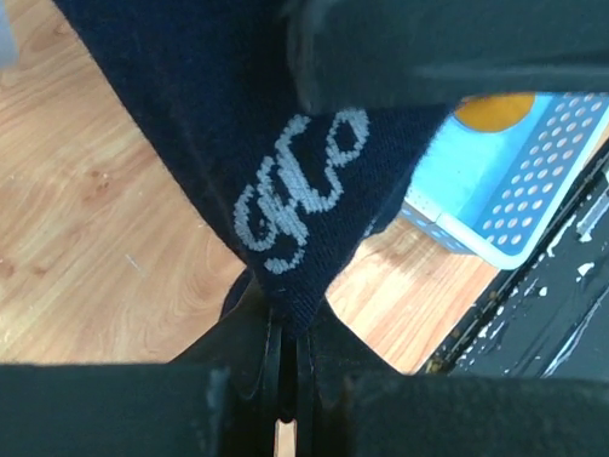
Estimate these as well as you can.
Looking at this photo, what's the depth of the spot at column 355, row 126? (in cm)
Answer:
~7.0 cm
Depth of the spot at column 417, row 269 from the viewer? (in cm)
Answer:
~41.9 cm
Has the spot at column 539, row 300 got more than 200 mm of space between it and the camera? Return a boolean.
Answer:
true
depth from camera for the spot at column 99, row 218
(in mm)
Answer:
~373 mm
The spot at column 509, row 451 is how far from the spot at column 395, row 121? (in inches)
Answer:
~1.8 in
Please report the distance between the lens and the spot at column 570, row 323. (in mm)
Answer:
~441 mm
